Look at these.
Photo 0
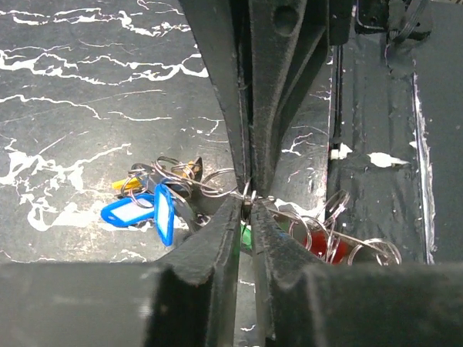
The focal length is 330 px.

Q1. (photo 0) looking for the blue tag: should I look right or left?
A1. left

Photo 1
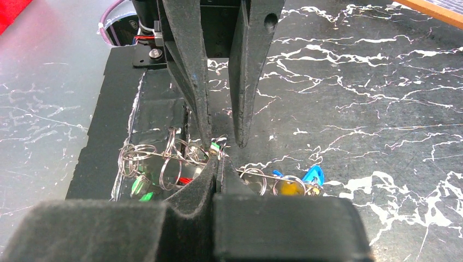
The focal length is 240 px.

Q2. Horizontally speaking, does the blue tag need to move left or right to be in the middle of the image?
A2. left

